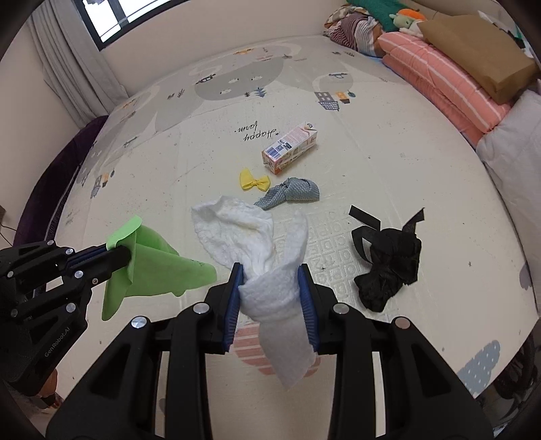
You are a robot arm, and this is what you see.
| point (106,260) distance from viewpoint (cm) | 11 |
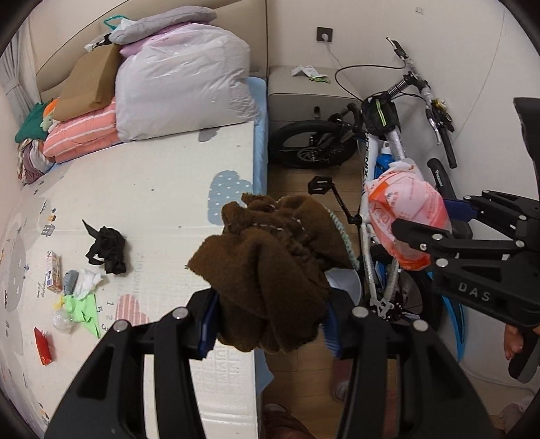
| point (377,181) distance from viewpoint (cm) | 15 |
